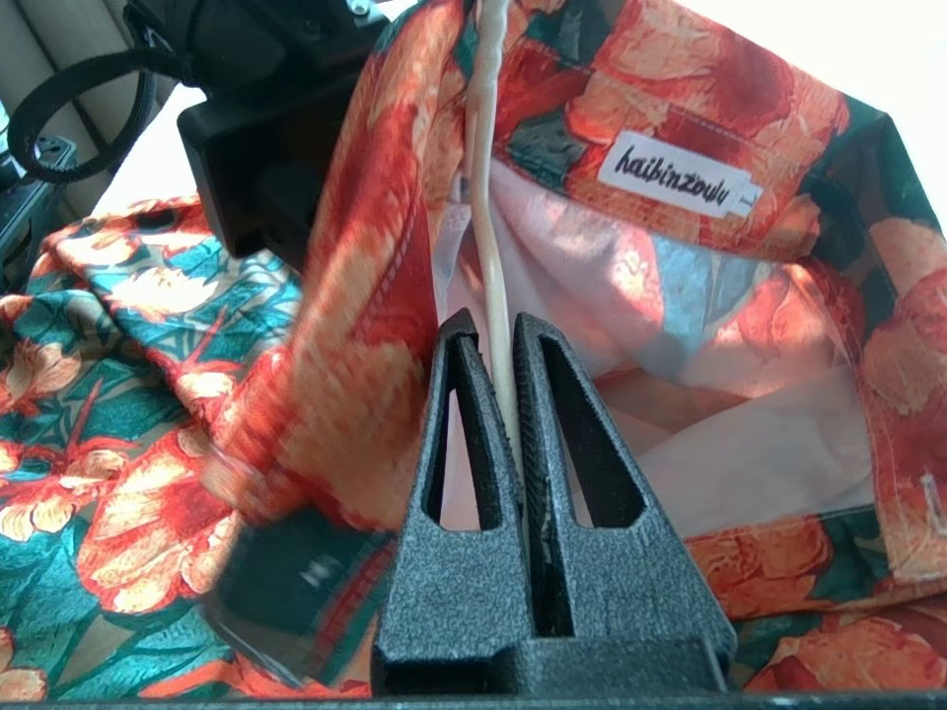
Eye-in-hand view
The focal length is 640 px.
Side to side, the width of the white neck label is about 14 millimetres.
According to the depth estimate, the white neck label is 166 millimetres from the camera.
